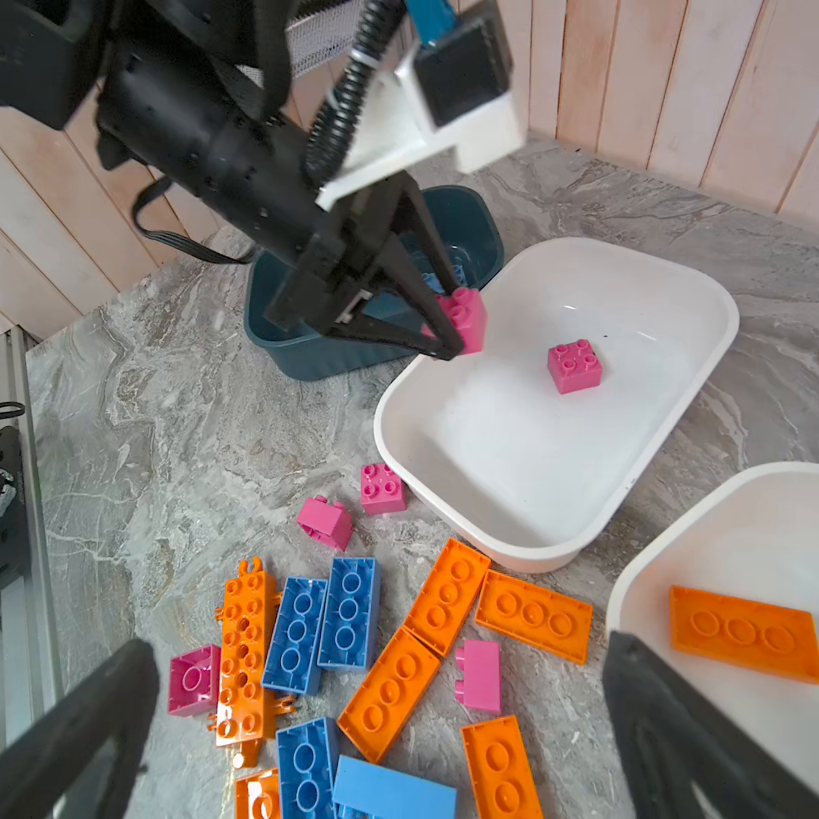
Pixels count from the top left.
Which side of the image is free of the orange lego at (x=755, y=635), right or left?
left
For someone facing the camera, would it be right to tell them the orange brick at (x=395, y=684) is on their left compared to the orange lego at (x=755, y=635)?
no
